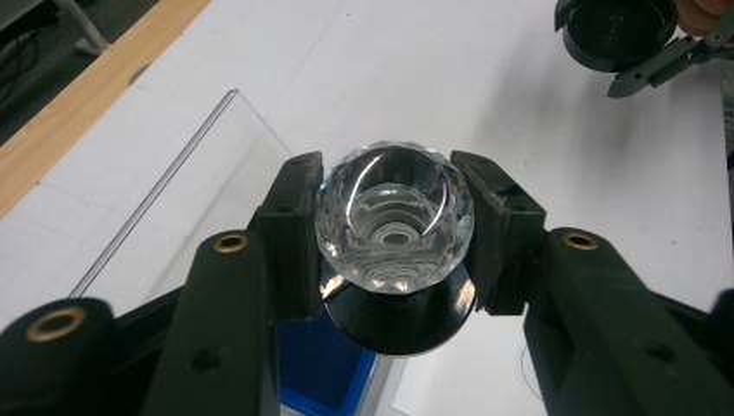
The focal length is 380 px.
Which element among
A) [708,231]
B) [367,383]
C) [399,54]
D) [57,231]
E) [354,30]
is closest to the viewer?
[367,383]

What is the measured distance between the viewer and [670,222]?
0.801ft

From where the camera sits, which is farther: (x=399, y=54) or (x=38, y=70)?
(x=38, y=70)

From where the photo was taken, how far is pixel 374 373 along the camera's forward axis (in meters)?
0.21

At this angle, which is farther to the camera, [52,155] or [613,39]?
[52,155]

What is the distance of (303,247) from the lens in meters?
0.08

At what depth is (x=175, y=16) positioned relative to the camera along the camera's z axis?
0.43 m

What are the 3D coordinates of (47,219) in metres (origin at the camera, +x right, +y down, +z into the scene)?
(-0.250, 0.008, 0.291)

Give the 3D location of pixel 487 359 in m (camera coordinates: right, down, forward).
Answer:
(0.068, 0.086, 0.213)

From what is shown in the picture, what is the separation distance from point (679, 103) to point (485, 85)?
14.7 centimetres

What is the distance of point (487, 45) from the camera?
1.124ft

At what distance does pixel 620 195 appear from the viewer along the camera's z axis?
0.26m

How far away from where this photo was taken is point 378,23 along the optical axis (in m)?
0.37

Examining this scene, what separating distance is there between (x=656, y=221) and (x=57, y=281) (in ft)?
1.35

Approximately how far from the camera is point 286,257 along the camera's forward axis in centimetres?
8.2

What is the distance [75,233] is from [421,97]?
29.2cm

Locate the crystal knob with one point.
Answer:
(395, 215)

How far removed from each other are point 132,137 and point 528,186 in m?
0.33
